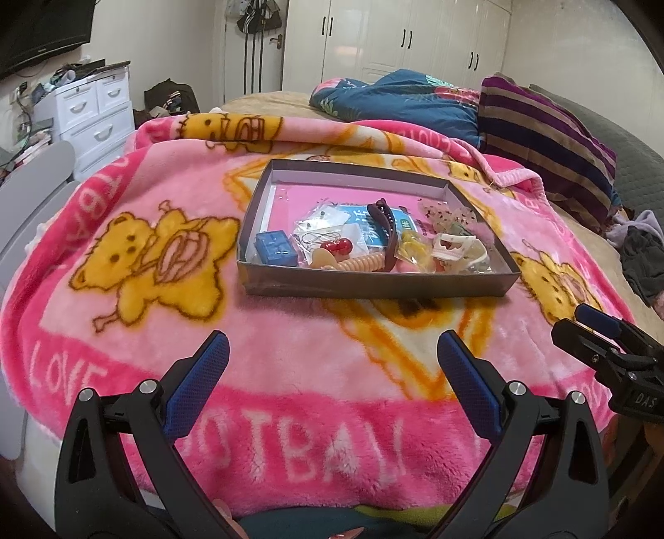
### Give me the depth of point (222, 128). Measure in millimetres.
about 406 millimetres

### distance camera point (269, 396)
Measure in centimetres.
about 15.7 centimetres

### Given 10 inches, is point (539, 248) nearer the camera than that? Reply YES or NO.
NO

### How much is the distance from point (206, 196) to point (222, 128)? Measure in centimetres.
about 18.1 centimetres

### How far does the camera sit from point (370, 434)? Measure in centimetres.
about 14.8 centimetres

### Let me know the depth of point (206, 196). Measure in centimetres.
about 32.9 centimetres

